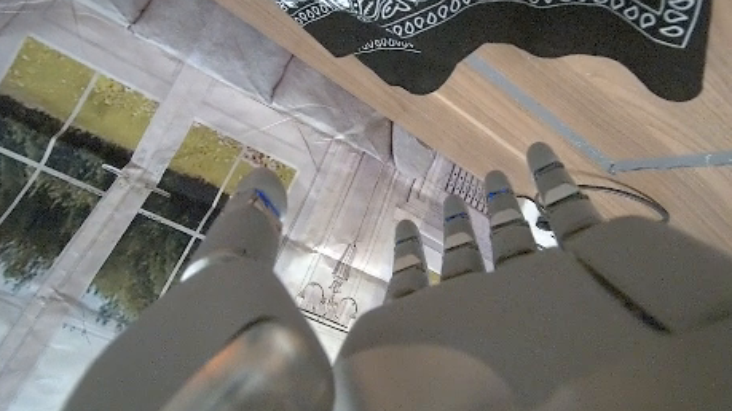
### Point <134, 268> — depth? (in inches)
18.1 inches.

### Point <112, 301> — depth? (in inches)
17.7 inches.

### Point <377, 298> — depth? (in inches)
20.4 inches.

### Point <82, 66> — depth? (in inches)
19.1 inches.

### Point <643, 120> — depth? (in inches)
9.9 inches.

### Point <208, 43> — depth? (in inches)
20.0 inches.

